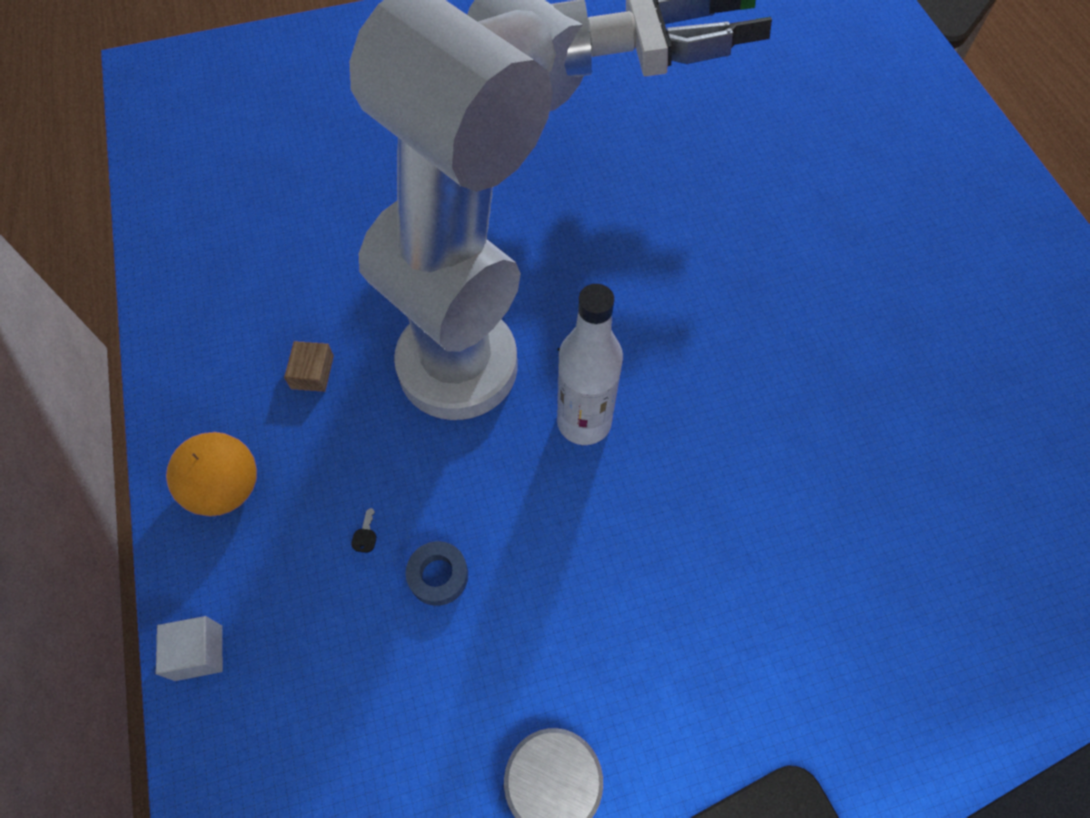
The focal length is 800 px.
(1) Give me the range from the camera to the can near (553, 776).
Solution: Around 0.679 meters.
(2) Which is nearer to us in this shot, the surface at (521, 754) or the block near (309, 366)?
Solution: The surface at (521, 754).
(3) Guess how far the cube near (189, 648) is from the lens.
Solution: Around 0.719 meters.
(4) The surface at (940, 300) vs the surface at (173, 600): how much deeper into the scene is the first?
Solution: Around 0.161 meters.
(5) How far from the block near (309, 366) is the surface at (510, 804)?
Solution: Around 0.486 meters.
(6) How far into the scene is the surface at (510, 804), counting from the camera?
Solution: Around 0.672 meters.
